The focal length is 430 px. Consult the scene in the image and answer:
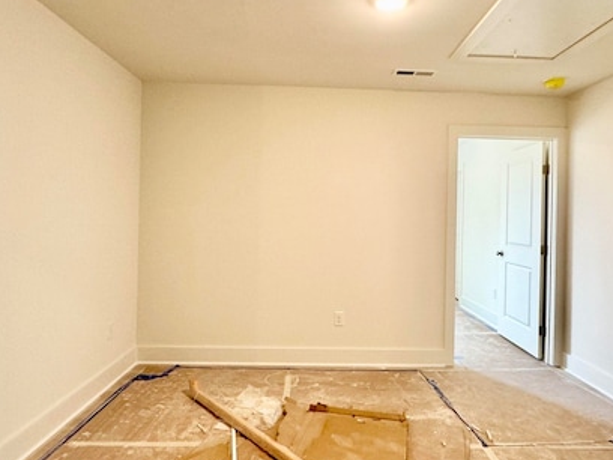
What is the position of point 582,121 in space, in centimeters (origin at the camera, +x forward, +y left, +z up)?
(338, -222, 86)

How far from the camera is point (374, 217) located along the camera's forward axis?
11.7 feet

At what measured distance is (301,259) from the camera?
356 centimetres

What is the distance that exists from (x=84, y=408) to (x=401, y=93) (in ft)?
10.7

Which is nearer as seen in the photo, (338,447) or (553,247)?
(338,447)

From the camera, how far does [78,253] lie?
2687 mm

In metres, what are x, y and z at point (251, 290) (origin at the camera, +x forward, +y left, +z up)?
(3.55, 0.45, -0.52)

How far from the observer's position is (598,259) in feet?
10.1

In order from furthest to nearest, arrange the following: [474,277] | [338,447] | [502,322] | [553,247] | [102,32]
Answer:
1. [474,277]
2. [502,322]
3. [553,247]
4. [102,32]
5. [338,447]

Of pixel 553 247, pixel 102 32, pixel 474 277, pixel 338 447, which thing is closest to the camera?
pixel 338 447

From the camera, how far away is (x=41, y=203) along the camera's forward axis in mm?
2330

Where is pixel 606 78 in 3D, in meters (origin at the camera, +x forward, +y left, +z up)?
(3.10, -2.20, 1.09)

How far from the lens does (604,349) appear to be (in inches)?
116

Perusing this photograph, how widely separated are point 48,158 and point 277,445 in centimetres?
192

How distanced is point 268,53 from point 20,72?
138 centimetres

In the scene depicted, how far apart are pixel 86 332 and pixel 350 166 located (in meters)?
2.29

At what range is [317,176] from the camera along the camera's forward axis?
141 inches

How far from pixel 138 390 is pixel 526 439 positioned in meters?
2.52

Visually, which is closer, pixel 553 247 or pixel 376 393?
pixel 376 393

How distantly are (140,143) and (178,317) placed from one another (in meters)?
1.45

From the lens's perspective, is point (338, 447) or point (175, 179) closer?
point (338, 447)

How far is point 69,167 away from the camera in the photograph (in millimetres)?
2599

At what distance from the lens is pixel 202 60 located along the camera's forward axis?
307cm
